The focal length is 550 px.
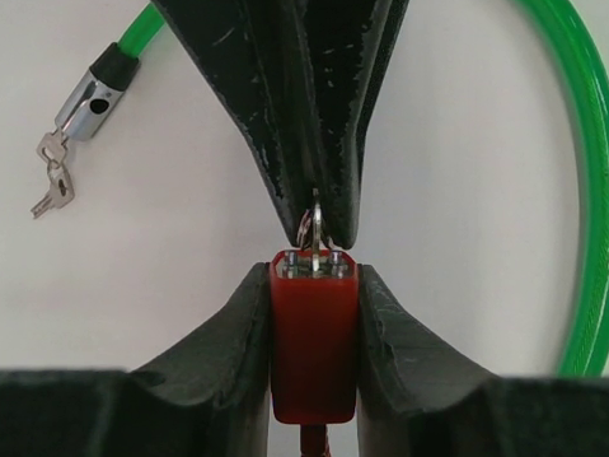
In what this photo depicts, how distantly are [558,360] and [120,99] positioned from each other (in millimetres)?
262

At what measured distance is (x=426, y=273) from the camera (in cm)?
20.4

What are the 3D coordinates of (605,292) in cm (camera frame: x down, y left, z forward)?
(1.9, -9.2, 16.3)

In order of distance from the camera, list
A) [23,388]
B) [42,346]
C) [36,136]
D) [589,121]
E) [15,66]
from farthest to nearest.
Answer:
[15,66]
[36,136]
[42,346]
[589,121]
[23,388]

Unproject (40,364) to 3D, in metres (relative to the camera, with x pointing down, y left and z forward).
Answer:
(0.078, 0.152, 0.323)

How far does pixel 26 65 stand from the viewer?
0.376 metres

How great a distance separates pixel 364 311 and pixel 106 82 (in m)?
0.242

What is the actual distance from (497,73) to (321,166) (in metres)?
0.119

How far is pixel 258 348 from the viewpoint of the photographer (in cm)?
9.9

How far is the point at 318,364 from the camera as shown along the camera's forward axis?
4.33 inches

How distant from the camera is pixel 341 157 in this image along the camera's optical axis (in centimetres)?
10.8

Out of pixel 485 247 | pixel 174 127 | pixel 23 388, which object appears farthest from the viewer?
pixel 174 127

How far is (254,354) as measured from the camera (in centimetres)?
9.4

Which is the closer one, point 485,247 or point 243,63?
point 243,63

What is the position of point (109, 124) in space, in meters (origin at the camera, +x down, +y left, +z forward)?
(-0.060, 0.112, 0.317)

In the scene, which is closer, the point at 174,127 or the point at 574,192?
the point at 574,192

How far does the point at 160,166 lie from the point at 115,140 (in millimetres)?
43

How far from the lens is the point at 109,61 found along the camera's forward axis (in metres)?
0.296

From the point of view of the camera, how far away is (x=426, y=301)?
202mm

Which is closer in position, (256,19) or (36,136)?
(256,19)

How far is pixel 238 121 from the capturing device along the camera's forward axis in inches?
4.09

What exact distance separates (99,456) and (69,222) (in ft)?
1.026

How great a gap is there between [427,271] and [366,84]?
121 mm
